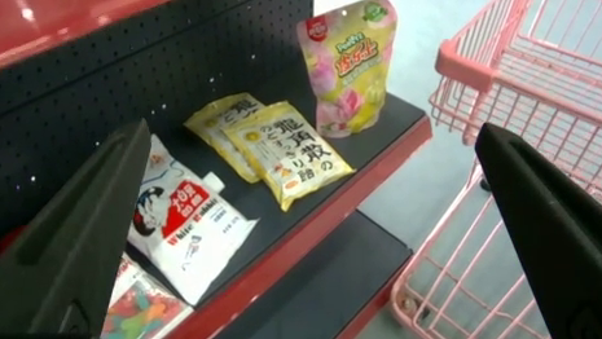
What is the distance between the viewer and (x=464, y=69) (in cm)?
48.4

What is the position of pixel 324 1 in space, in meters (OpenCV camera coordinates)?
(0.116, -0.847, 2.119)

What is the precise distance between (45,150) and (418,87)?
134.1 centimetres

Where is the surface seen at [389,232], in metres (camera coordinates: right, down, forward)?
(0.205, 0.149, 1.008)

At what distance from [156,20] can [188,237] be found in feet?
1.04

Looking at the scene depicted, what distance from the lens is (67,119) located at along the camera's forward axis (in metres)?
0.57

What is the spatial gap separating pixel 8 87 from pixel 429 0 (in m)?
2.03

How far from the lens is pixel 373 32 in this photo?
0.63 meters

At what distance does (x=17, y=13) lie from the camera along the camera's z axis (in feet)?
0.66

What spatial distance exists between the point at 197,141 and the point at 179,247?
0.22 meters

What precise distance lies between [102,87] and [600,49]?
78.05 inches

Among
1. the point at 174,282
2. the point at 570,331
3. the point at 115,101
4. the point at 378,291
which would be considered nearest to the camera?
the point at 570,331

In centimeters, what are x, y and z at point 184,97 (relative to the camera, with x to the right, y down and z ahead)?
(-19.6, -11.9, 69.7)

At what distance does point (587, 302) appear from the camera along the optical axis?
0.284ft

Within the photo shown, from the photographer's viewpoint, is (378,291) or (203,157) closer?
(203,157)

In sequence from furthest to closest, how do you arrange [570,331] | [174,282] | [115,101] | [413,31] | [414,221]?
[413,31], [414,221], [115,101], [174,282], [570,331]

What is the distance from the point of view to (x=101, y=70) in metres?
0.57

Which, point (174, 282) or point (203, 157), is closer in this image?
point (174, 282)

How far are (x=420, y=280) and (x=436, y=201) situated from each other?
0.27 meters

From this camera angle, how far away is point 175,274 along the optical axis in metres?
0.51

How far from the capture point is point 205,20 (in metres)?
0.66

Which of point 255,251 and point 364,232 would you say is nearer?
point 255,251

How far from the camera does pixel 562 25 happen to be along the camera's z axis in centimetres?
192.8
